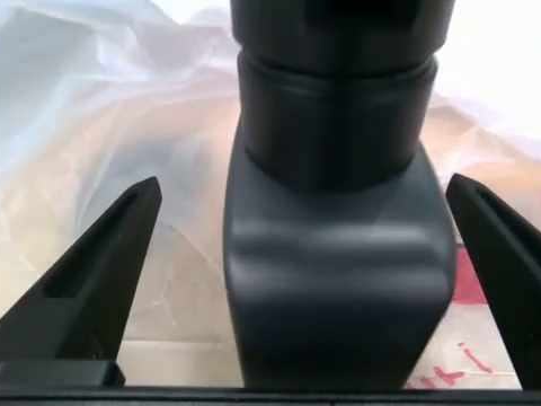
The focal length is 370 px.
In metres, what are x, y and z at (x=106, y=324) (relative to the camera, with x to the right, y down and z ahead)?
(-0.036, 0.027, 0.083)

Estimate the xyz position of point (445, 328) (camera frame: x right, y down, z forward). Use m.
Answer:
(0.071, 0.051, 0.148)

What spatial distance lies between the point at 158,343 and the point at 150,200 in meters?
0.063

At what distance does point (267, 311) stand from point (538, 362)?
62mm

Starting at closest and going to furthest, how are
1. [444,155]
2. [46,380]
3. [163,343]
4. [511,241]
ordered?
[46,380], [511,241], [163,343], [444,155]

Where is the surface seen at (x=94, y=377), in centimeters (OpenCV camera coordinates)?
(-2.7, 2.7, 5.8)

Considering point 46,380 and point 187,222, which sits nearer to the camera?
point 46,380

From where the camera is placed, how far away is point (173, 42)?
105 mm

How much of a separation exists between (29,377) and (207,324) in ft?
0.317

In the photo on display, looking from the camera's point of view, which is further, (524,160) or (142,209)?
(524,160)

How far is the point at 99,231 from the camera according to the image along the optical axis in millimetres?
93

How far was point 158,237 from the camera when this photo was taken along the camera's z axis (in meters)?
0.160

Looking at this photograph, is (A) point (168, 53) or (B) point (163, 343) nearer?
(A) point (168, 53)

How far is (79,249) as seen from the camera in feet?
0.282

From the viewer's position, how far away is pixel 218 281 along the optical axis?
0.164 metres

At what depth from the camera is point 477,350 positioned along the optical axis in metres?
0.141

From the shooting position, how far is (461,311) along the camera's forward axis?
0.153m

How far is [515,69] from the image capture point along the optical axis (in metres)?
0.132

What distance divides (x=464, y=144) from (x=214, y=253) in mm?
121

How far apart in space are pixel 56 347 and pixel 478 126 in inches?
6.25

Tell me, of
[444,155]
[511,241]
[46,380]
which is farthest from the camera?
[444,155]

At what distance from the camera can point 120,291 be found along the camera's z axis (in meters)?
0.090

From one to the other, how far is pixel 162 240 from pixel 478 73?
14.2 cm
